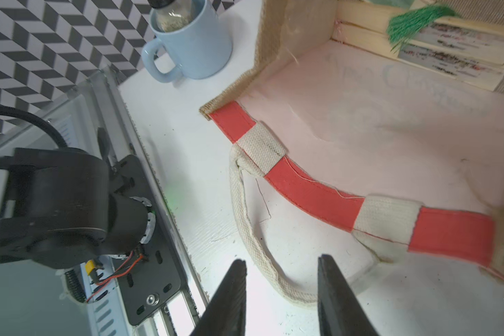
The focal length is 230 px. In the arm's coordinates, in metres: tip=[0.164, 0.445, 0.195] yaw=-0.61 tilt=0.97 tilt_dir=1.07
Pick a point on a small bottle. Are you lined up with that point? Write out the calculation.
Small bottle: at (176, 14)
Where the gripper would land if lowered vertically: (284, 268)
Error right in the image ≈ -0.130 m
Error up in the image ≈ 0.291 m
Image right, in the arm's axes = (cos(yaw), sin(yaw)) = (cos(-0.61), sin(-0.61)) = (0.820, -0.573)
Image up, in the arm's axes = (-sin(yaw), cos(yaw)) = (0.573, 0.820)
Move = error right × image right + error up × image up = -0.130 × (0.820, -0.573) + 0.291 × (0.573, 0.820) = (0.060, 0.313) m
New position = tip + move = (0.164, 0.445) + (0.060, 0.313) = (0.224, 0.758) m
Length of the move = √(0.060² + 0.313²) = 0.319 m
Lined up (within 0.02 m)? 0.319 ≥ 0.02, so no
